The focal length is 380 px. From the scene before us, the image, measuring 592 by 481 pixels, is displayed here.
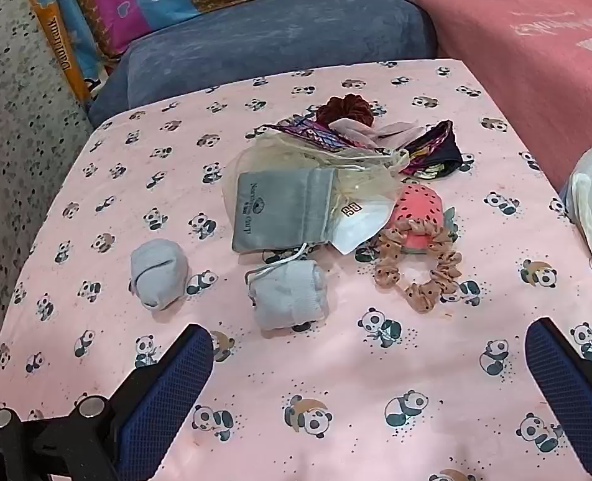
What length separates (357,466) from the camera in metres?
0.234

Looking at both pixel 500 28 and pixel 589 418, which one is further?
pixel 500 28

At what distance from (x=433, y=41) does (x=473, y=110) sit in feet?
1.580

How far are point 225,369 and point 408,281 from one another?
0.172 metres

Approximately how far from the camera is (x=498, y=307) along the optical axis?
28.4cm

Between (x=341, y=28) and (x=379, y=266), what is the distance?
66.5cm

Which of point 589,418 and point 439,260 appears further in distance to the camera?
point 439,260

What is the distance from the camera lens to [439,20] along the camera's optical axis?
0.711m

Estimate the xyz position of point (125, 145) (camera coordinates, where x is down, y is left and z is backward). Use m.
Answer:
(-0.144, 0.281, -0.566)

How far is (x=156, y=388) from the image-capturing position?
0.086m

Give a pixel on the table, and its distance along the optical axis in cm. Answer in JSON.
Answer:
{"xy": [302, 478], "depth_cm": 23.7}

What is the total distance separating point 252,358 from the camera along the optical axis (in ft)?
1.003

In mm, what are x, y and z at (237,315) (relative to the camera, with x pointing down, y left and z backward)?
(66, 53, -335)

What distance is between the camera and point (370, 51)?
785 mm

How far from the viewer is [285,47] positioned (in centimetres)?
73.4

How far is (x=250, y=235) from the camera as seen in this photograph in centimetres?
34.6

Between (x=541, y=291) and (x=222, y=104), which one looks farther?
(x=222, y=104)

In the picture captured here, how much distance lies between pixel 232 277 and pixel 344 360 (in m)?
0.134
